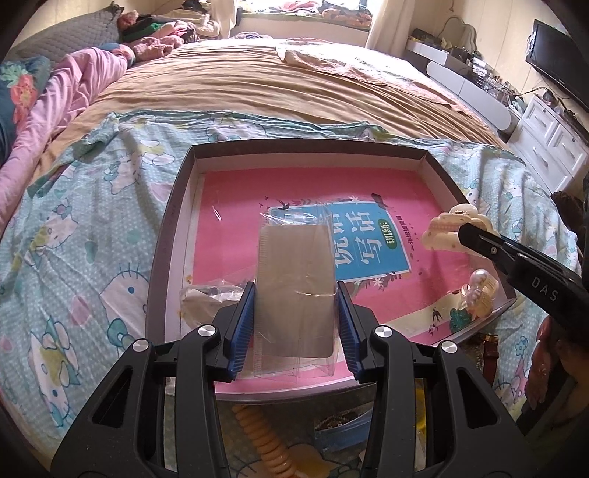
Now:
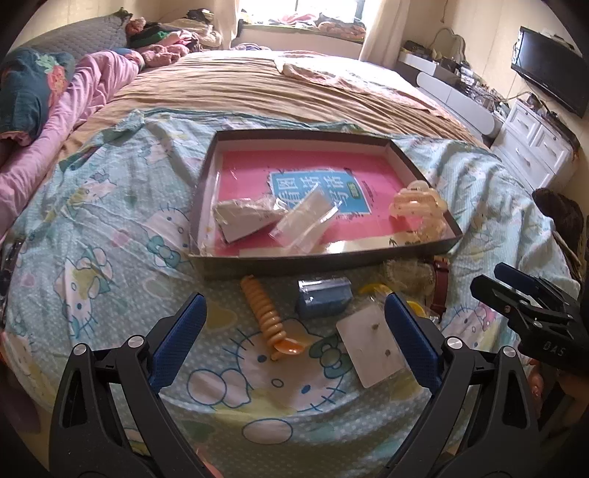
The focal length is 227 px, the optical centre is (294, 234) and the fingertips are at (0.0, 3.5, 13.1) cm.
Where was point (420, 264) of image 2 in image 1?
[468, 351]
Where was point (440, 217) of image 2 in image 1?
[492, 272]
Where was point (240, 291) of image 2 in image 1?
[232, 411]
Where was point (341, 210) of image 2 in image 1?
[372, 271]
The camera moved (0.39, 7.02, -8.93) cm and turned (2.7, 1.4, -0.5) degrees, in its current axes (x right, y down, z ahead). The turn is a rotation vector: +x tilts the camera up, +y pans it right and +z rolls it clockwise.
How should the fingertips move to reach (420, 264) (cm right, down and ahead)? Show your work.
In image 1: (468, 351)
Lens distortion: too large to triangulate
Estimated depth: about 21.1 cm
Right of the camera: about 13.2 cm
Down from the camera: about 3.2 cm
Offset = (right, down, depth) - fingertips = (13.2, 3.2, 21.1) - (0.0, 3.5, 13.1) = (13.2, -0.3, 8.0) cm
If I closed now, would that point be between the fingertips? no
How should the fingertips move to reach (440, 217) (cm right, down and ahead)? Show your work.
In image 1: (492, 272)
Lens distortion: too large to triangulate
Estimated depth: about 23.9 cm
Right of the camera: about 18.1 cm
Down from the camera: about -2.1 cm
Offset = (right, down, depth) - fingertips = (18.1, -2.1, 23.9) - (0.0, 3.5, 13.1) = (18.1, -5.6, 10.8) cm
If I closed now, would that point be between the fingertips? no
